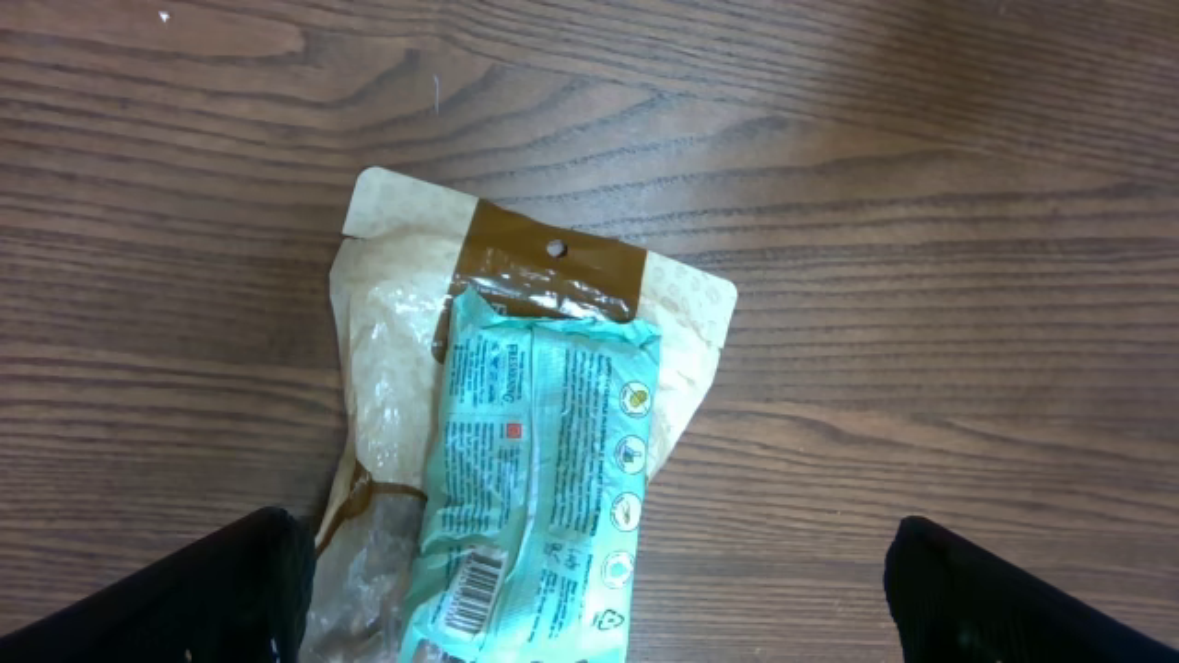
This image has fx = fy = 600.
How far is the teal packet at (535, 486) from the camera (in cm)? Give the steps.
Real span ~ 7.3 cm
Edge pixels: (426, 474), (642, 499)
Span in pixels = sqrt((642 - 426)**2 + (499 - 474)**2) = 217 px
Distance = focal length * real span / span in pixels = 600 * 7.3 / 217 = 20.2 cm
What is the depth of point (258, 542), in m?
0.085
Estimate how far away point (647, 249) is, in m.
0.242
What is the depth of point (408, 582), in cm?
19.8
